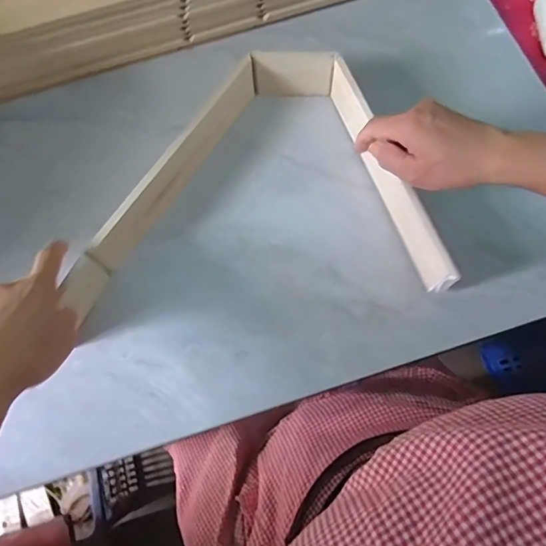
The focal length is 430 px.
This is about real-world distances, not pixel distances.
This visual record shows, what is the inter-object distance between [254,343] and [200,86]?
1.104 ft

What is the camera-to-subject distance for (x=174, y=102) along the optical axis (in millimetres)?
536

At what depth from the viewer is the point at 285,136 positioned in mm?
504

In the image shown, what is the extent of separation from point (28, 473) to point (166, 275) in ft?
0.73

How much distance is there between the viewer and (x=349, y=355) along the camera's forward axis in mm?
428

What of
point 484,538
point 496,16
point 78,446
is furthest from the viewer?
point 496,16

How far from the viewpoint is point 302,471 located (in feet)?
1.31

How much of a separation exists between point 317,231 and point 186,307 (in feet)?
0.53

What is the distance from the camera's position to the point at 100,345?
430 millimetres

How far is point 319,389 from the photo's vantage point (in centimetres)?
41.8

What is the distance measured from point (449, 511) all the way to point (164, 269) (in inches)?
13.78

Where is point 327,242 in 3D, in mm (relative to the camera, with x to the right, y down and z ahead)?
(58, -33, 464)

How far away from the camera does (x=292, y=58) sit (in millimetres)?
479

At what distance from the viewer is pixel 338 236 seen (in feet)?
1.53

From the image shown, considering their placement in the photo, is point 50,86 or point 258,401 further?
point 50,86

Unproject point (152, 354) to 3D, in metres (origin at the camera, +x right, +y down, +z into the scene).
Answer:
(-0.119, 0.081, 0.427)

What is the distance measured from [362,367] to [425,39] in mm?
428

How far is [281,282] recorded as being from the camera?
0.45m

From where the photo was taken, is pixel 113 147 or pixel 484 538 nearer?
pixel 484 538

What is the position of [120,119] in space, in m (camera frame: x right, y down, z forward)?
(-0.185, -0.187, 0.523)

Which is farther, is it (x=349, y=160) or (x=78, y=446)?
(x=349, y=160)

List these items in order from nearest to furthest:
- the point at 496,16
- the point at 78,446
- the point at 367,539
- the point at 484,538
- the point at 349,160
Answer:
the point at 484,538, the point at 367,539, the point at 78,446, the point at 349,160, the point at 496,16

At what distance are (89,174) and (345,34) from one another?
363 mm
